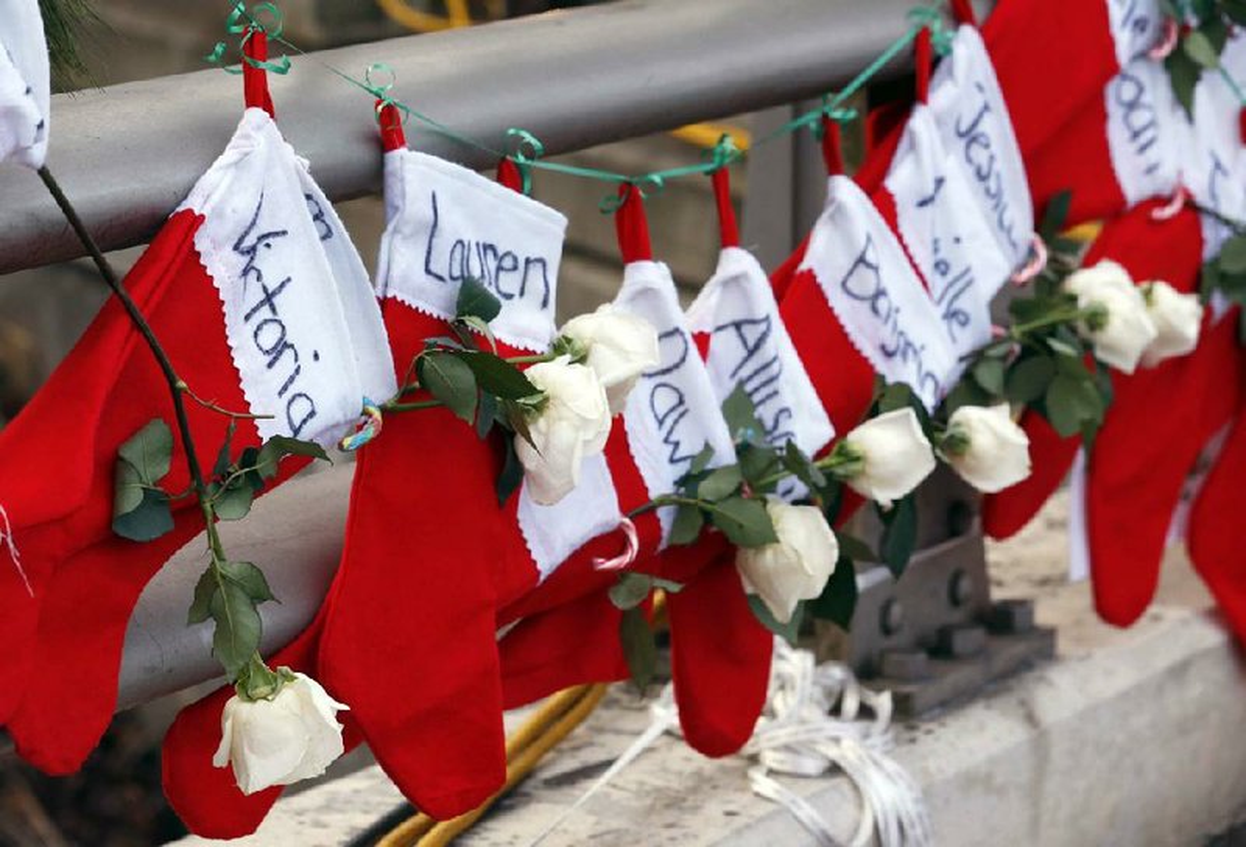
Measured from the camera, the closer of the thorny stem at [165, 368] and the red christmas stocking at [1123, 410] is the thorny stem.
The direct distance between the white fabric trim at [288, 290] and the spot at pixel [22, 678] works out to 0.25 m.
The depth of the metal bracket is 2.17 m.
In this image, the depth of the white fabric trim at [288, 290] is roughly 1.60 m.
